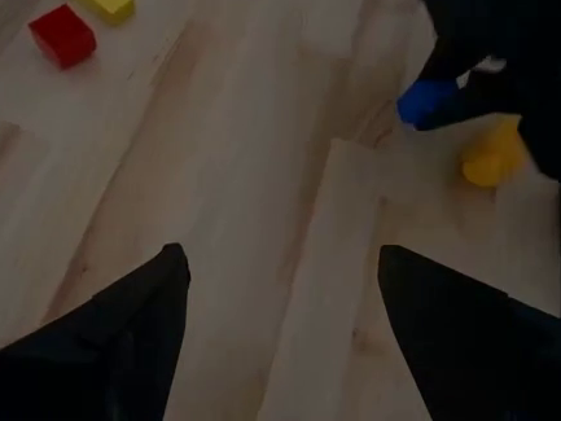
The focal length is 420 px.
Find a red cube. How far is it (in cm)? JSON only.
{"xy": [61, 33], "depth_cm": 29.3}
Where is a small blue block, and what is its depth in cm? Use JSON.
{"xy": [421, 97], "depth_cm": 30.5}
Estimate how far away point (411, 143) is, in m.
0.34
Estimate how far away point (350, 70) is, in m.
0.35
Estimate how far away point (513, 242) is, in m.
0.32
